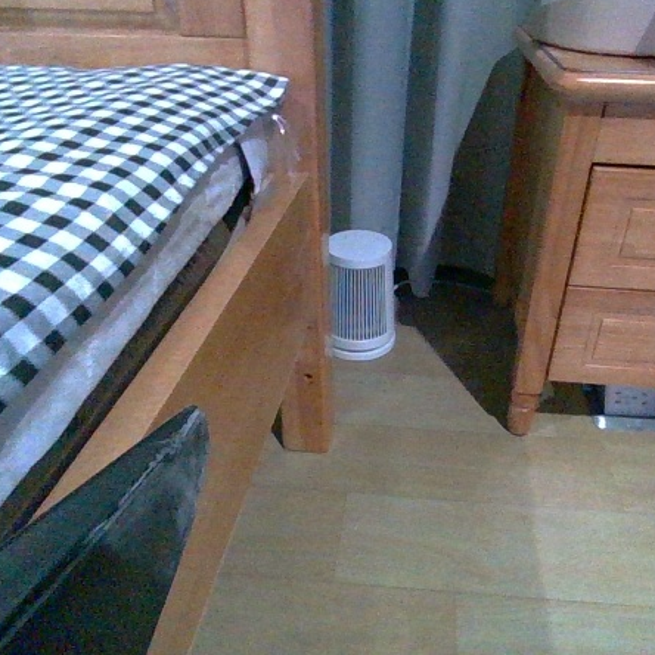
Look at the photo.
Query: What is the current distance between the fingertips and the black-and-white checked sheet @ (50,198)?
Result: approximately 9.0 in
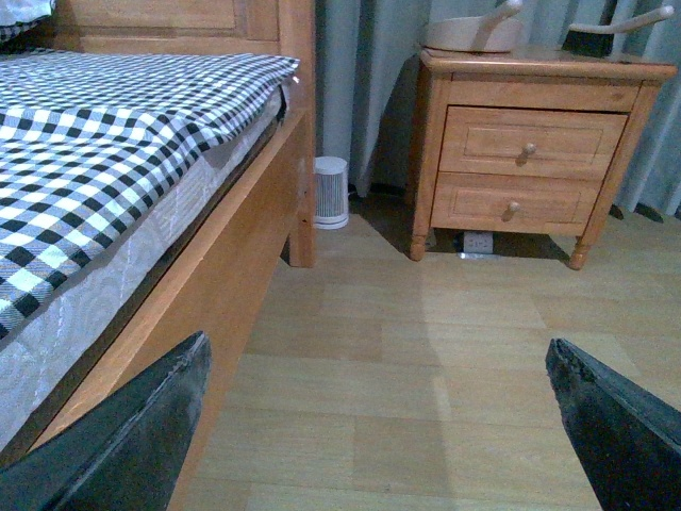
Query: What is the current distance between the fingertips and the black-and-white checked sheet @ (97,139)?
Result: approximately 13.9 in
